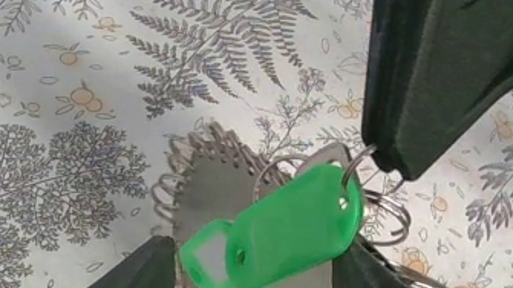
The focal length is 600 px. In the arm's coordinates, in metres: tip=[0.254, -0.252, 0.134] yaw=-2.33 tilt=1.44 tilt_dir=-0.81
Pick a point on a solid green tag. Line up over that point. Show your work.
Solid green tag: at (300, 227)
Spot straight below the gripper: (247, 252)
Offset right in the image: about 0.008 m
Offset up in the image: about 0.001 m
Image right, in the arm's axes = (cos(yaw), sin(yaw)) = (cos(-2.33), sin(-2.33)) = (-0.688, -0.725)
Image up, in the arm's axes = (-sin(yaw), cos(yaw)) = (0.725, -0.688)
Move = offset right * image right + offset up * image up = 0.008 * (-0.688, -0.725) + 0.001 * (0.725, -0.688) = (-0.005, -0.006) m
Goal = tip + move = (0.254, -0.252) + (-0.005, -0.006) = (0.249, -0.258) m
Length of the move = sqrt((-0.005)^2 + (-0.006)^2) = 0.008 m
Already lined up (within 0.02 m)? 0.008 < 0.02, so yes
